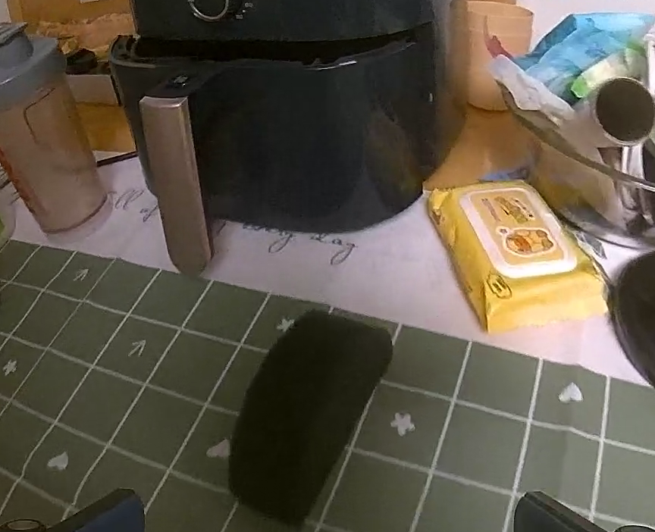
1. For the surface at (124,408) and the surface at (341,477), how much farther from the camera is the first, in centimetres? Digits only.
4.6
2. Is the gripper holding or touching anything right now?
No, nothing between the jaws.
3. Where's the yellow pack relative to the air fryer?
It's next to the air fryer, on its right side.
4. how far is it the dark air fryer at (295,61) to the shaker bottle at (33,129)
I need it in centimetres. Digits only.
21.1
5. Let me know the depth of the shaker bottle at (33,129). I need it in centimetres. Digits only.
39.6
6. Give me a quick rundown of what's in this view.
A tabletop with a dark green cloth patterned with white grid lines, hearts, stars and arrows, and a dark, rounded oblong object lying on it. Behind it on a white surface are a black air fryer, a bottle with a grey lid and a yellow pack that looks like wipes. A clear bowl at the right holds a metal cup and some crumpled packaging.
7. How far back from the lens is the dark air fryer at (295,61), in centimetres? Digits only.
35.7
